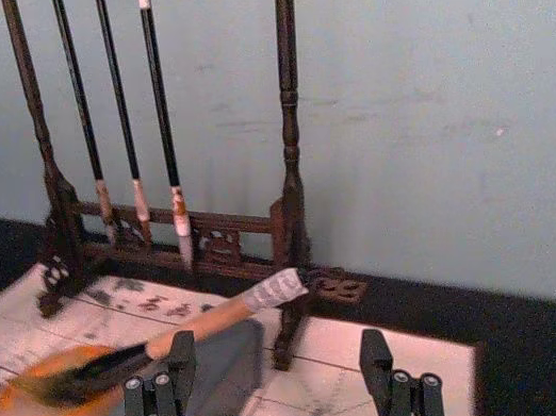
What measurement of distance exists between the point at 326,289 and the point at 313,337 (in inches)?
2.85

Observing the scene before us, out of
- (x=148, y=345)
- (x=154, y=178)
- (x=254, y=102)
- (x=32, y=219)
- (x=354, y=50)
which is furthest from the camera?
(x=32, y=219)

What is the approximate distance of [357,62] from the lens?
0.38 meters

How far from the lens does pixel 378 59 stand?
371 millimetres

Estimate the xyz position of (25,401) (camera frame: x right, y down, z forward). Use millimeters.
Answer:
(-188, 144, 300)

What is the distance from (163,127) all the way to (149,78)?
0.17 metres

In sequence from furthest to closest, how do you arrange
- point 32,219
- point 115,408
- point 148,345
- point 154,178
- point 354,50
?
point 32,219 > point 154,178 > point 354,50 > point 148,345 > point 115,408

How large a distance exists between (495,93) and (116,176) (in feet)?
1.44

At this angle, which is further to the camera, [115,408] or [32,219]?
[32,219]

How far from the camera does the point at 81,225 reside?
427 mm

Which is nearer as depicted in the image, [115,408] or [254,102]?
[115,408]

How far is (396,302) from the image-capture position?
40.3 cm

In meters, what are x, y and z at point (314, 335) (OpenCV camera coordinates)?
(0.032, 0.112, 0.367)

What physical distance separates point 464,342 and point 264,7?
342mm

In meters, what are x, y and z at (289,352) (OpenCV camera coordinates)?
(0.009, 0.114, 0.330)

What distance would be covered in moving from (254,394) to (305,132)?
0.25 m

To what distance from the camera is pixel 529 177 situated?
36.2 cm

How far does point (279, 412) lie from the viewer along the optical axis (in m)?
0.29

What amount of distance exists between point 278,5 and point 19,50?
24.5 centimetres

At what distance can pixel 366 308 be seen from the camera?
1.309 feet

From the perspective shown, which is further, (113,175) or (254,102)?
(113,175)

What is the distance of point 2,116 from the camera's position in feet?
1.96

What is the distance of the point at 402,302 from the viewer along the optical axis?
40.3 centimetres
